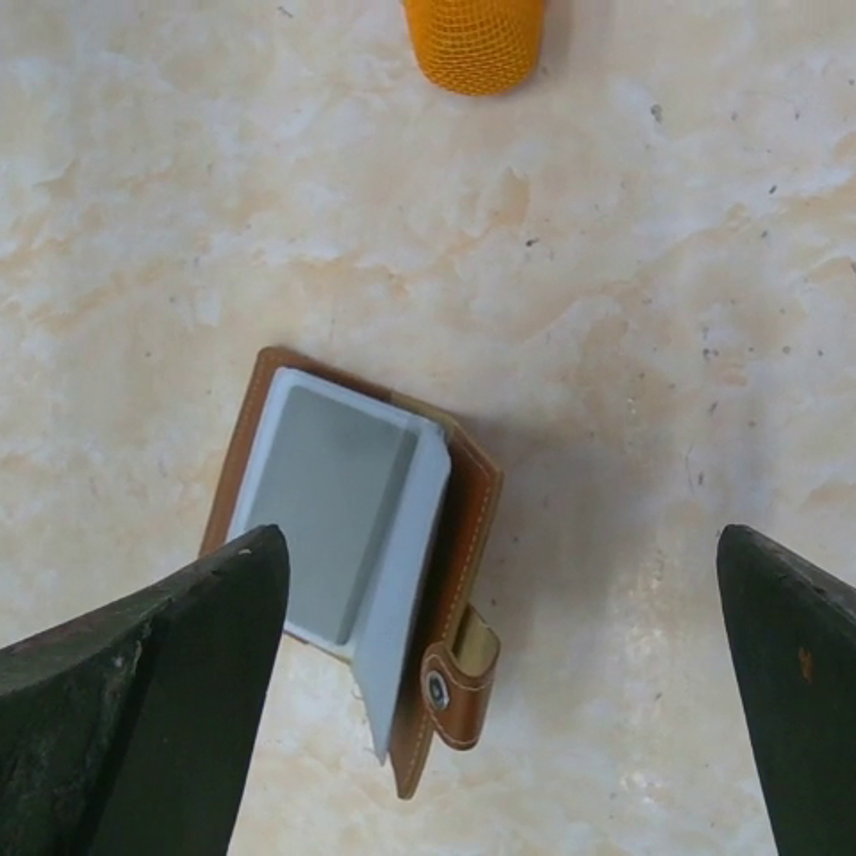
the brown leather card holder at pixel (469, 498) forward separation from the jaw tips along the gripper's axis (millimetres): 49
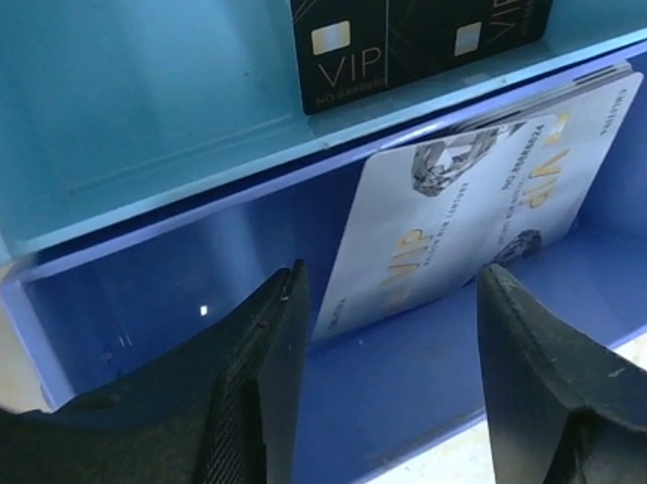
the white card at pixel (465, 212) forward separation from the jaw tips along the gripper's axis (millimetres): 30
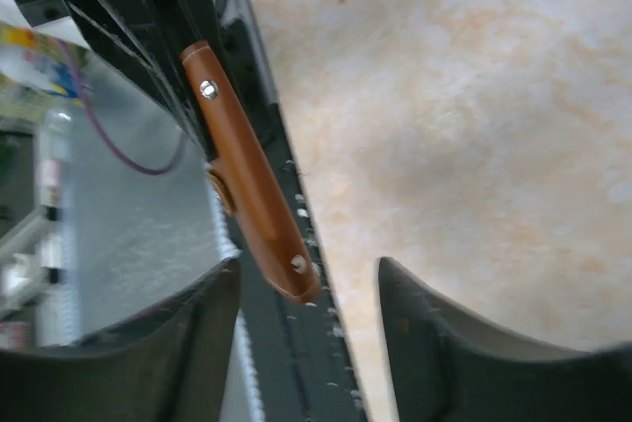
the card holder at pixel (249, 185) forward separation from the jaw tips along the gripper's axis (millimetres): 18
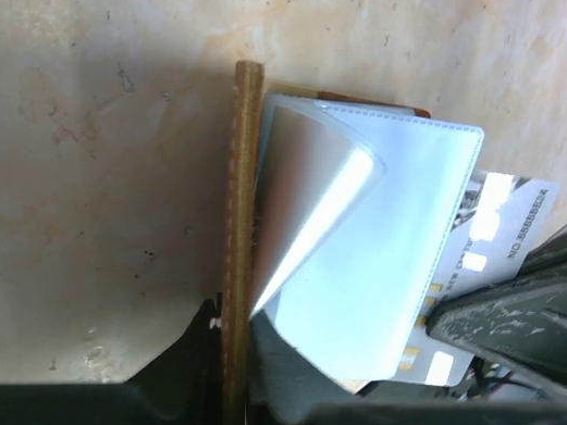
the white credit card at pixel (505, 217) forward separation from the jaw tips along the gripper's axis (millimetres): 21
